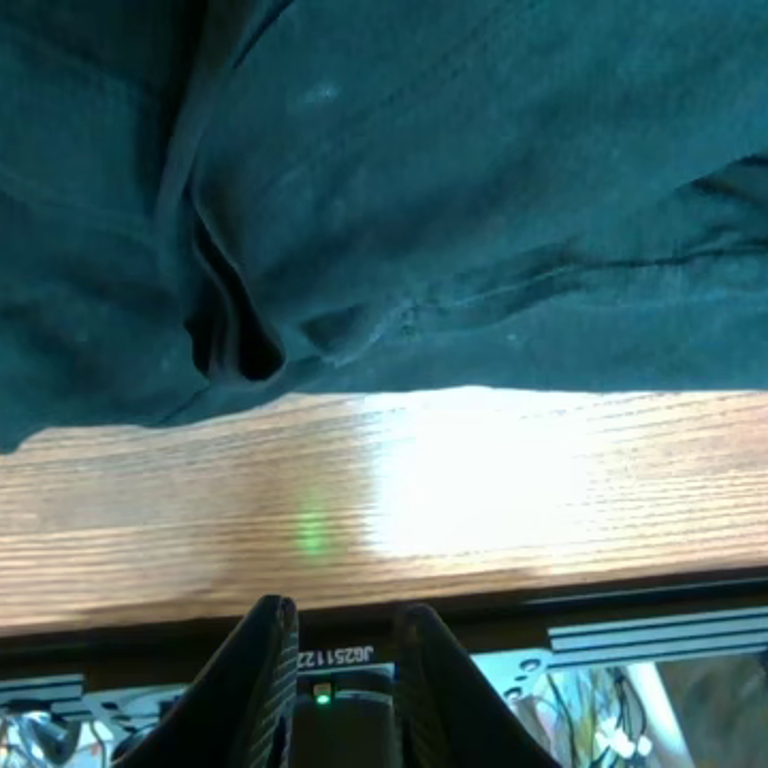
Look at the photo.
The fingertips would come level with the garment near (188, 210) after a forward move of 7 centimeters.
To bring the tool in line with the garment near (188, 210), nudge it left.
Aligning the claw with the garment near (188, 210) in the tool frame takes 3 centimeters to the left and 4 centimeters up.
